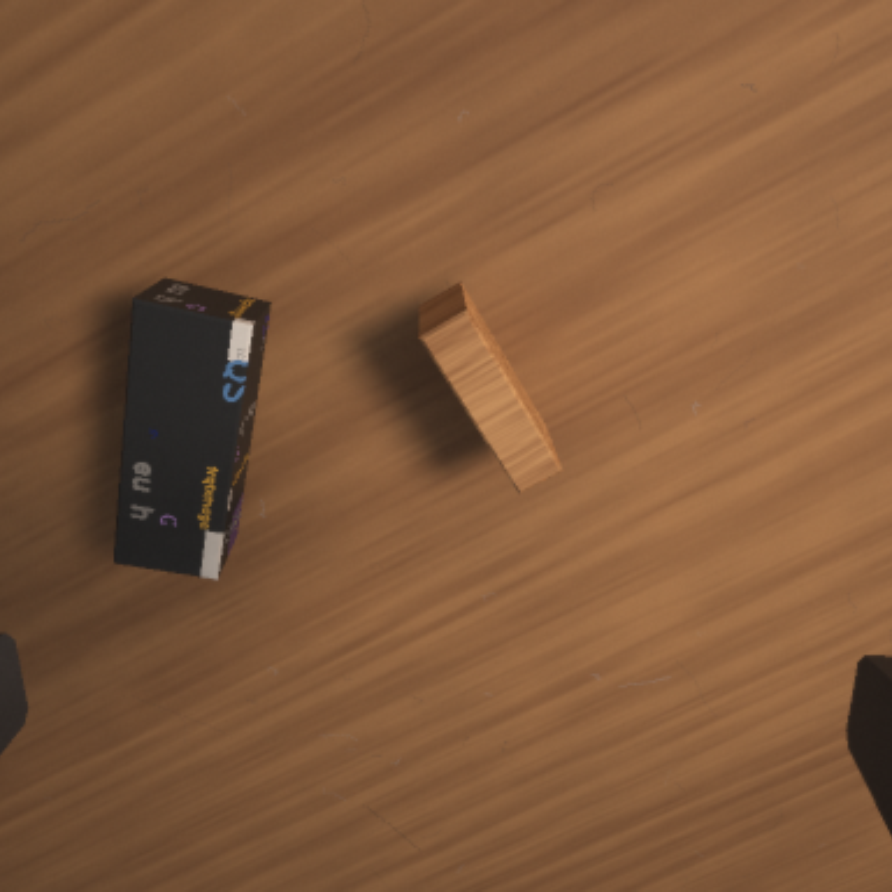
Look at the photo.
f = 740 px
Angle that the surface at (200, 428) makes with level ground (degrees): 0
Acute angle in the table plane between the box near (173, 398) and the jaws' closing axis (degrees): 75
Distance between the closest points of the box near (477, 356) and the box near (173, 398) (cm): 4.0
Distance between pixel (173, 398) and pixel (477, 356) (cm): 7.7
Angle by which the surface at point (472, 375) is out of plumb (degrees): 90
